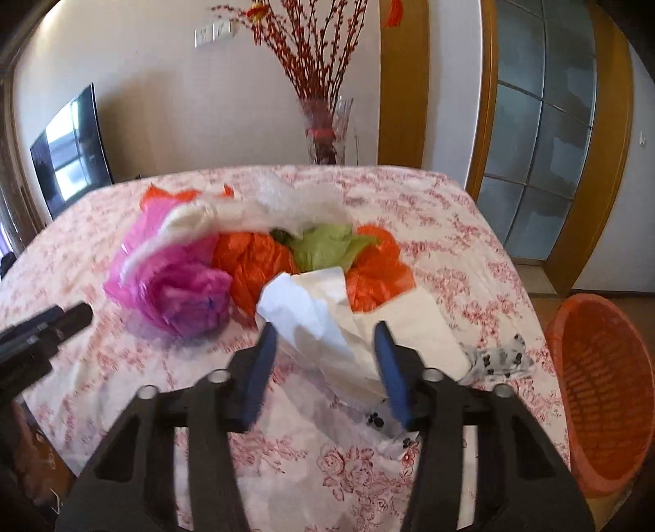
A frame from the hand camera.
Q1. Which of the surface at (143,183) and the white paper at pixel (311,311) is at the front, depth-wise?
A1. white paper at pixel (311,311)

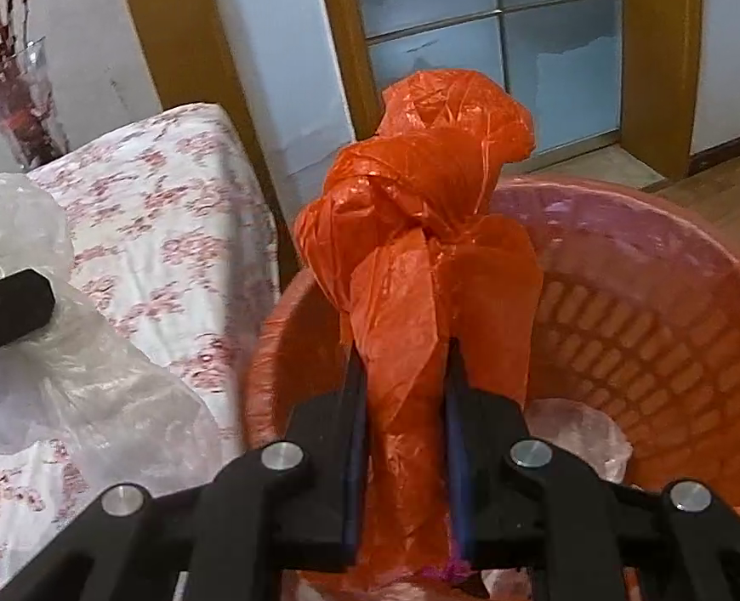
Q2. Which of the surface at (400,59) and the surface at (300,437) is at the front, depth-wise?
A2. surface at (300,437)

